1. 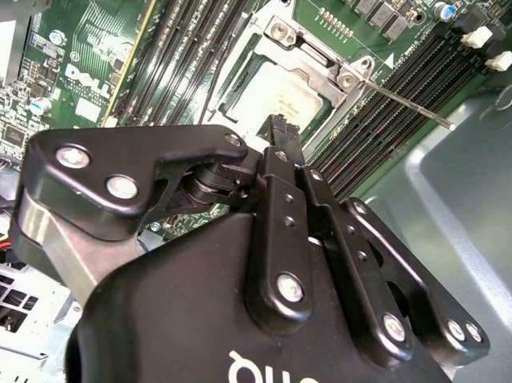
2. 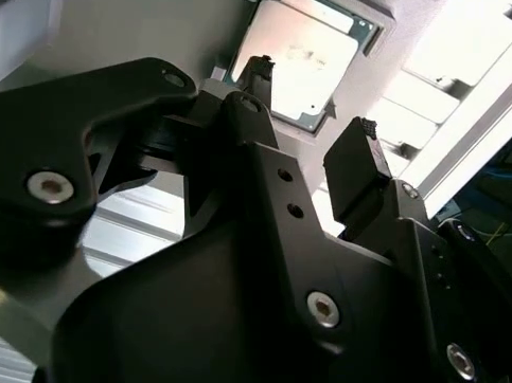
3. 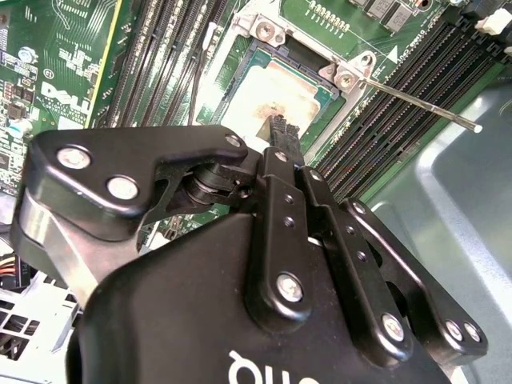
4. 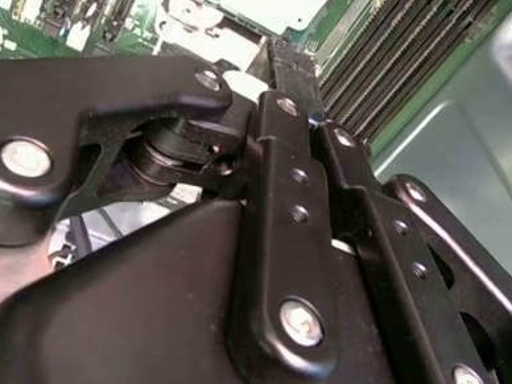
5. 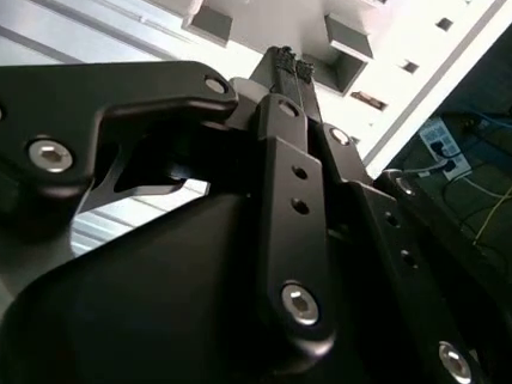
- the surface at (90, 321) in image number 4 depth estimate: 6.2 centimeters
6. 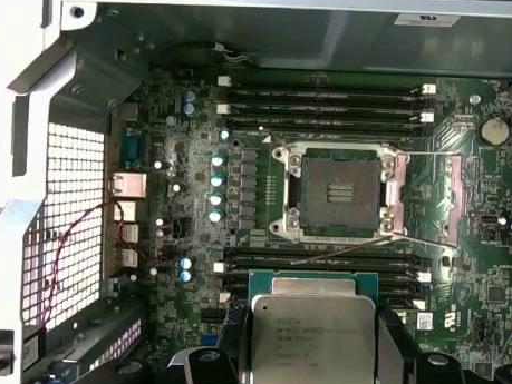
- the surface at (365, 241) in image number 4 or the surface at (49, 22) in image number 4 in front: the surface at (365, 241) in image number 4
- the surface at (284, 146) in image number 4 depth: 10.8 centimeters
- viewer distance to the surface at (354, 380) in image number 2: 6.8 centimeters
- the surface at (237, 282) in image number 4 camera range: 7.7 centimeters
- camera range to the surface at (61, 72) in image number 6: 20.5 centimeters
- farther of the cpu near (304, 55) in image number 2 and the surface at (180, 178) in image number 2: the surface at (180, 178) in image number 2
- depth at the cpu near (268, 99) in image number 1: 18.5 centimeters
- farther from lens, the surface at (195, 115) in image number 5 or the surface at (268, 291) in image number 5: the surface at (195, 115) in image number 5
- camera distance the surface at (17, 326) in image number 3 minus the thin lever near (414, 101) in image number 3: 9.8 centimeters
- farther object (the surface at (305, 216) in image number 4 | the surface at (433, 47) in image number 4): the surface at (433, 47) in image number 4
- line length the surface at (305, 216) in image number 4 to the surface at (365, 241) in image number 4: 1.6 centimeters
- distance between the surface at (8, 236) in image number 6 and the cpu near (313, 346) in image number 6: 13.4 centimeters
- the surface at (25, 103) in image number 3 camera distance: 17.8 centimeters
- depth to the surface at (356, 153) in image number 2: 14.9 centimeters
